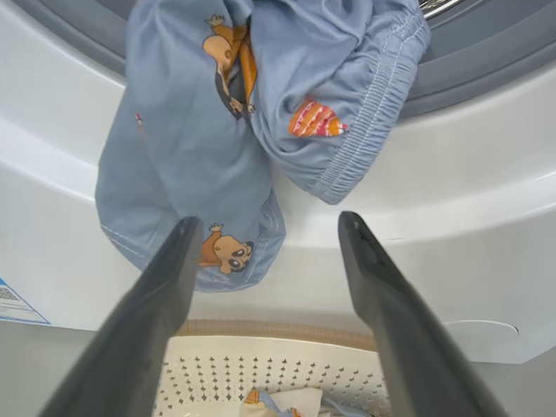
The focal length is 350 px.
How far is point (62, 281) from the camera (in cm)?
26.8
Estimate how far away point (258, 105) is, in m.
0.14
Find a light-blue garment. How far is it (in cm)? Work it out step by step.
Position in the image: (338, 38)
Opposite edges: (126, 59), (368, 166)
Apparent size = sqrt((368 - 126)**2 + (166 - 59)**2) = 265 px
Real size ~ 10.2 cm
Depth = focal length * real size / apparent size = 350 * 10.2 / 265 = 13.5 cm
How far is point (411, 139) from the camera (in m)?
0.18
